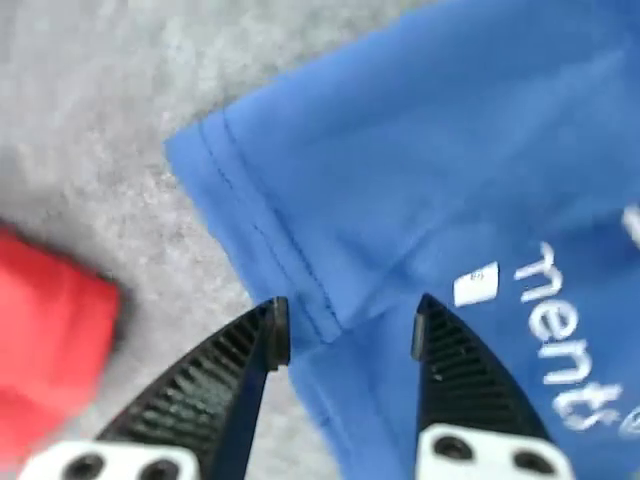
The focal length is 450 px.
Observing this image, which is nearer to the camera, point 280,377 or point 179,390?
point 179,390

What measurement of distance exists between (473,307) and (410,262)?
0.023 metres

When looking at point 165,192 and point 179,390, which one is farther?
point 165,192

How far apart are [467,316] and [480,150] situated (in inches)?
1.97

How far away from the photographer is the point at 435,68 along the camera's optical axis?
4.91 inches

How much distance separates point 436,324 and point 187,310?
92 millimetres

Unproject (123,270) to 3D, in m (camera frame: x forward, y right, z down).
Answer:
(0.158, -0.068, 0.010)

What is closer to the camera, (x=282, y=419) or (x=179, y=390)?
(x=179, y=390)

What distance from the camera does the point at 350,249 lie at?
142mm

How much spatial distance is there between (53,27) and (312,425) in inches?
6.35

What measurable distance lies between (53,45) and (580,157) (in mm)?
159

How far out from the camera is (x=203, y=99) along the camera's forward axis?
14.0 cm

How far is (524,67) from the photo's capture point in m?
0.125

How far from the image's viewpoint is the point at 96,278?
0.157 meters

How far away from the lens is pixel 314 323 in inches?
5.89

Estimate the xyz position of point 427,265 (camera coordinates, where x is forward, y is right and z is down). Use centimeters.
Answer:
(14.1, 3.4, 0.7)

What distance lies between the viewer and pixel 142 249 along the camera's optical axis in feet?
0.511

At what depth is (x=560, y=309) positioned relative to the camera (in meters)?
0.136

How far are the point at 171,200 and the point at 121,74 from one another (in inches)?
1.61

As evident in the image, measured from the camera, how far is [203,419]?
85mm

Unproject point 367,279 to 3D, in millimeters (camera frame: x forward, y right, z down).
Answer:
(144, 16, 12)
